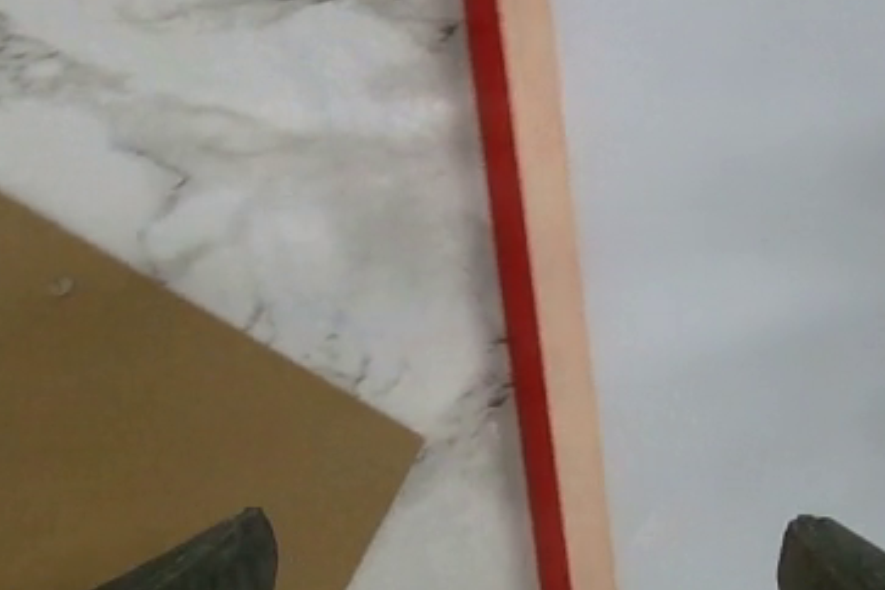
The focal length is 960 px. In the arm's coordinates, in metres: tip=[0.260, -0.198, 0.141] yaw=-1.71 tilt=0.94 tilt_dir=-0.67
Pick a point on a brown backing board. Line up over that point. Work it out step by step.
Brown backing board: pixel (20, 420)
Where the gripper would land: (287, 454)
Error right in the image ~ -0.060 m
Error up in the image ~ 0.013 m
Image right, in the arm's axes = (cos(yaw), sin(yaw)) = (cos(-1.71), sin(-1.71)) = (-0.139, -0.990)
Image up, in the arm's axes = (-sin(yaw), cos(yaw)) = (0.990, -0.139)
Move = error right * image right + error up * image up = -0.060 * (-0.139, -0.990) + 0.013 * (0.990, -0.139) = (0.021, 0.058) m
Target = tip + move = (0.260, -0.198) + (0.021, 0.058) = (0.281, -0.140) m
Length of the move = sqrt(0.021**2 + 0.058**2) = 0.062 m
Lined up to begin with (within 0.02 m)? 0.062 >= 0.02, so no
